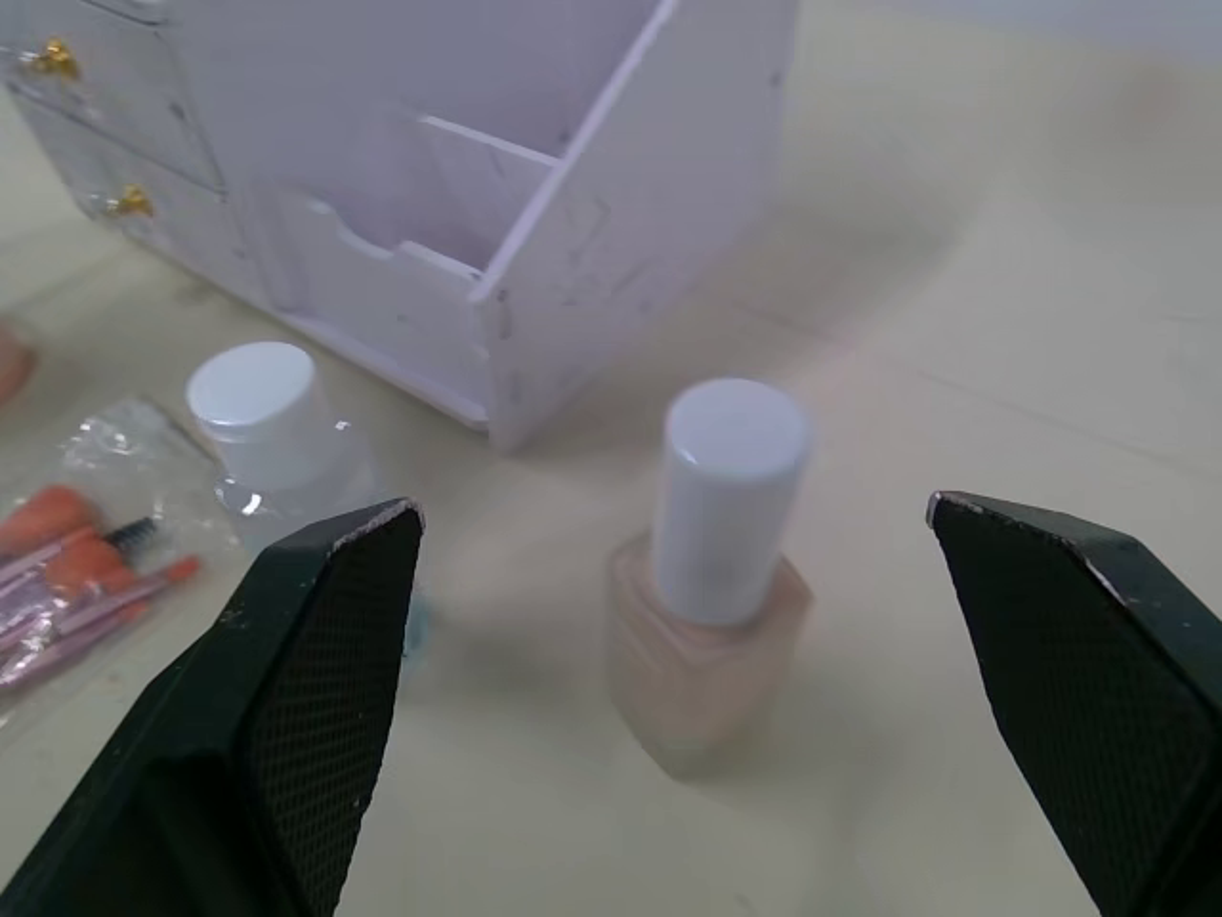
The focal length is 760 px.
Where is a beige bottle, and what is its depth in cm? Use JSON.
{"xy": [711, 606], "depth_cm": 14.4}
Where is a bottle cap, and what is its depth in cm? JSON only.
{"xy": [739, 438], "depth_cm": 12.0}
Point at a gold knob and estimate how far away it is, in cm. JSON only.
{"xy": [58, 62], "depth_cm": 26.1}
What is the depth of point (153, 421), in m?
0.272
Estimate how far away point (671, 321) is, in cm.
31.4
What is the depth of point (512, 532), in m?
0.242
